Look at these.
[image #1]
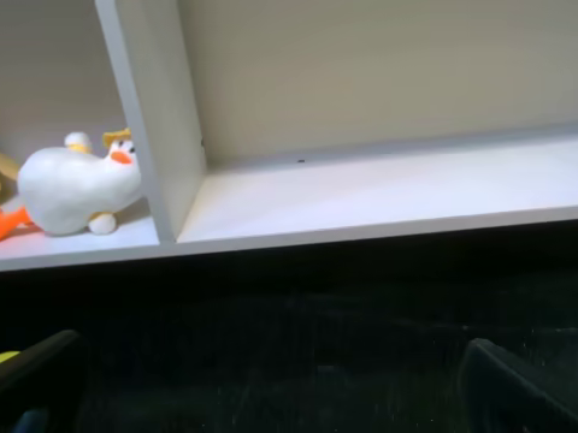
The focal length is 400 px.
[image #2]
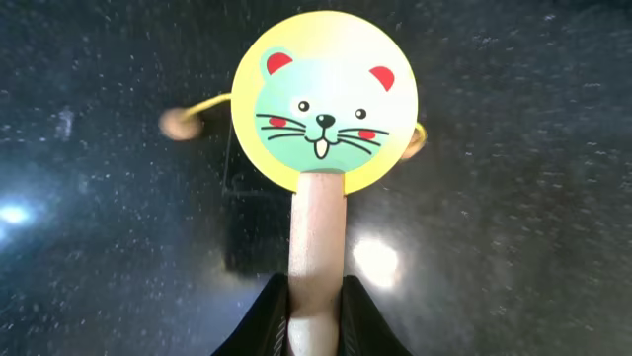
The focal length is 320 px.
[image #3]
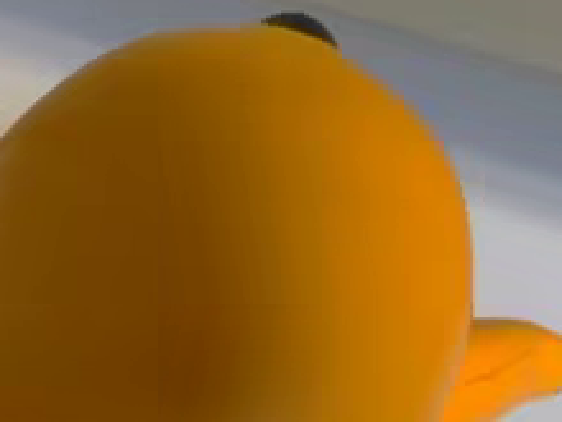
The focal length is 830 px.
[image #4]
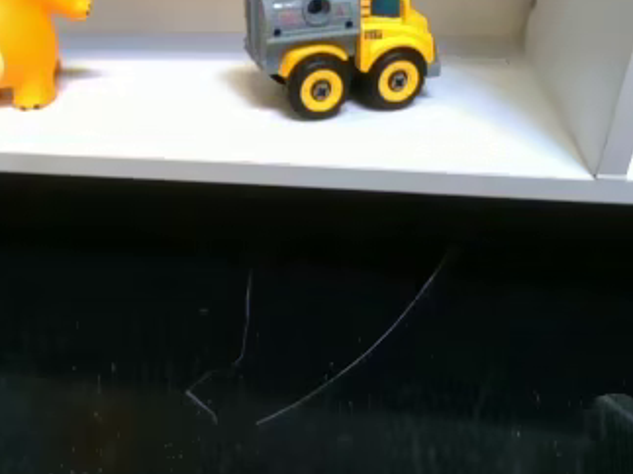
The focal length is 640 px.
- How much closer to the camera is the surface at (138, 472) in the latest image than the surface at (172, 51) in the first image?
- 0.103 meters
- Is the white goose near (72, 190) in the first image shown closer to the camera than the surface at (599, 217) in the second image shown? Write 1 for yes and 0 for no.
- 0
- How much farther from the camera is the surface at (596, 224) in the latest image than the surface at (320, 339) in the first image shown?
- 0.096 meters
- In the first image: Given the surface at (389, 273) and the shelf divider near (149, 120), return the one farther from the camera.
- the surface at (389, 273)
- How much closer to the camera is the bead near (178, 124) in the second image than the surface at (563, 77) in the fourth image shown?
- 0.218 meters
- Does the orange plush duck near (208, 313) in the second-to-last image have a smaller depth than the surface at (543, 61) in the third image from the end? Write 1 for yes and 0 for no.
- 1
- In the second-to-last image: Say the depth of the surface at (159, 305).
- 0.072 meters
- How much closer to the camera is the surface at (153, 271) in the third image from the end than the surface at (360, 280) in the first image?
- 0.261 meters
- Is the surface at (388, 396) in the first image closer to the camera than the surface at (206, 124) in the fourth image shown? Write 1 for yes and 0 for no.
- 1
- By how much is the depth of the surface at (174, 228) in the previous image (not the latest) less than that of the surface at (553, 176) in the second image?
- 0.065 meters
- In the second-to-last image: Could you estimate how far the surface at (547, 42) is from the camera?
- 0.284 meters
